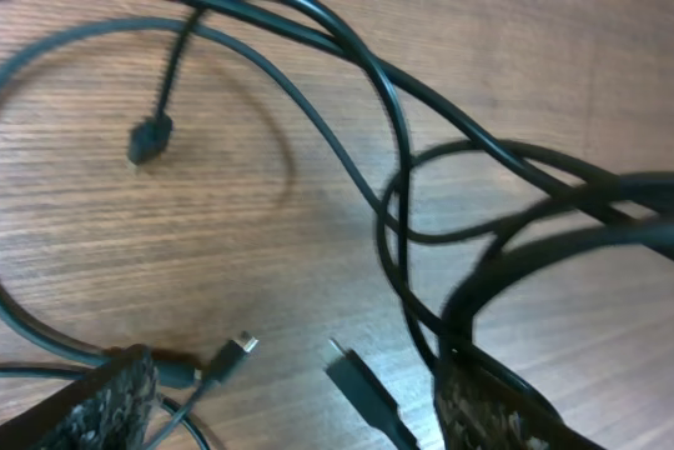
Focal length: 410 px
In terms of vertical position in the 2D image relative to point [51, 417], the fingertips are further up.
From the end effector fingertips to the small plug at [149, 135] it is 11 cm.
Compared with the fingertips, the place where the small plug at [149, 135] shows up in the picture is higher.
